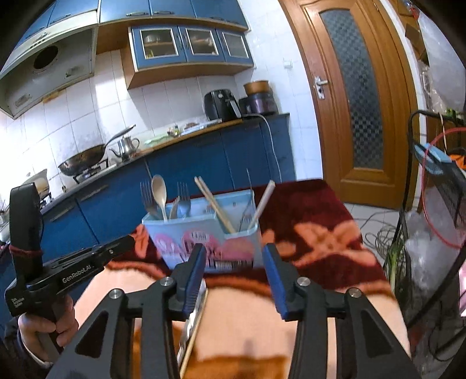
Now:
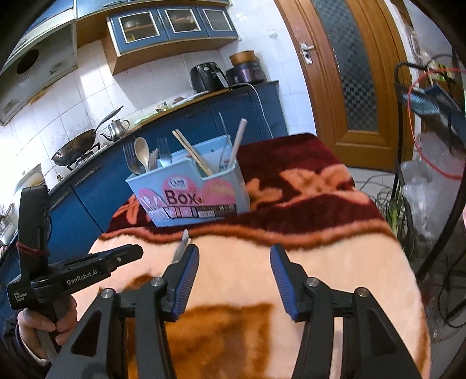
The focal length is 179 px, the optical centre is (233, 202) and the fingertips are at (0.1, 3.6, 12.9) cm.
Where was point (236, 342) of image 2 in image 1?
out of view
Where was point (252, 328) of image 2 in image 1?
[268, 375]
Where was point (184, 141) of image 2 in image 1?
[205, 190]
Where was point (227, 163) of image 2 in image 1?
[248, 220]
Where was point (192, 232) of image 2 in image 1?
[209, 281]
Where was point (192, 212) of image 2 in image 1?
[210, 262]
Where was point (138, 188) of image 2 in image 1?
[156, 232]
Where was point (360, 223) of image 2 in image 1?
[365, 284]
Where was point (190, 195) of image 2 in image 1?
[210, 248]
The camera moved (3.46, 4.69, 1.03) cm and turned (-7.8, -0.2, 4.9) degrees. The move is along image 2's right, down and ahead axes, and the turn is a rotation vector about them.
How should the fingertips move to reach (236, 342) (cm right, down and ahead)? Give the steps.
Same point in image 1: out of view, so can't triangulate
Depth ≈ 12.1 cm
Right of the camera ≈ 0.3 cm
Down from the camera ≈ 12.2 cm
Offset = (right, down, depth) − fingertips = (0.3, 12.2, 12.1) − (0.1, 3.6, 12.9) = (0.2, 8.6, -0.8) cm
Between the fingers? no
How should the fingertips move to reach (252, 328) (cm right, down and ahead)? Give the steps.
Same point in image 1: (268, 375)
Lens distortion: too large to triangulate
Depth ≈ 13.0 cm
Right of the camera ≈ 1.7 cm
Down from the camera ≈ 11.2 cm
Offset = (right, down, depth) − fingertips = (1.7, 11.2, 13.0) − (0.1, 3.6, 12.9) = (1.6, 7.6, 0.1) cm
Between the fingers? no
